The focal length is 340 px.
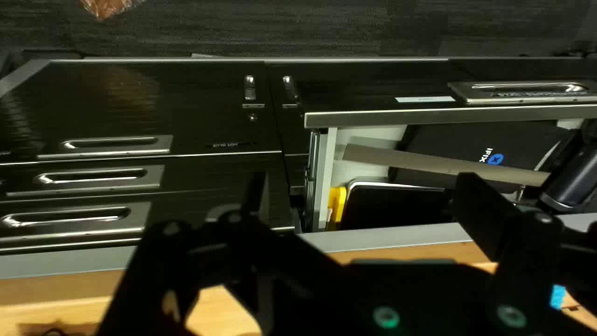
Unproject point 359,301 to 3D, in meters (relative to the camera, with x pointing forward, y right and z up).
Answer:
(0.070, 0.012, -0.027)

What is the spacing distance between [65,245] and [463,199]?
42.8cm

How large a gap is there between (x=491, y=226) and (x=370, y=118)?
24.9cm

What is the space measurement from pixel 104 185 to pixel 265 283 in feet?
1.515

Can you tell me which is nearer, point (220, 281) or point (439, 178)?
point (220, 281)

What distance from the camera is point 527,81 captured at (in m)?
0.469

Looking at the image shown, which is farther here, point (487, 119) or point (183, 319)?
point (487, 119)

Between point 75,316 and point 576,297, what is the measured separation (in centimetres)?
41.5

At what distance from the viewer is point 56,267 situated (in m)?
0.370

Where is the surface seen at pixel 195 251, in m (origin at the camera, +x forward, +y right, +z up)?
(0.107, -0.033, -0.026)

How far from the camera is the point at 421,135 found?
1.462ft

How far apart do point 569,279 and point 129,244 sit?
423mm

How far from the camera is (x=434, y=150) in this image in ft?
1.536

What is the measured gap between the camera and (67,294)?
348 millimetres

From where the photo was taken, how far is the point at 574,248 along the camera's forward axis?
0.111 metres

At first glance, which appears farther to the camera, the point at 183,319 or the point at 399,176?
the point at 399,176

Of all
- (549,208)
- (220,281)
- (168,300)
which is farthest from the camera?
(549,208)

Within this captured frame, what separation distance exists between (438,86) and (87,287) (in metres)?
0.469

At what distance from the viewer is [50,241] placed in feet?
1.300

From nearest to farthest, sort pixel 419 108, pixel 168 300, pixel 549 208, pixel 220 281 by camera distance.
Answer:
pixel 168 300, pixel 220 281, pixel 419 108, pixel 549 208

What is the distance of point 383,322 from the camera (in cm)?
6.6

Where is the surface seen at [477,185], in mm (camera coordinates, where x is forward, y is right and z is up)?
(144, 74, -6)

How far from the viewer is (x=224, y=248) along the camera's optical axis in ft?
0.365
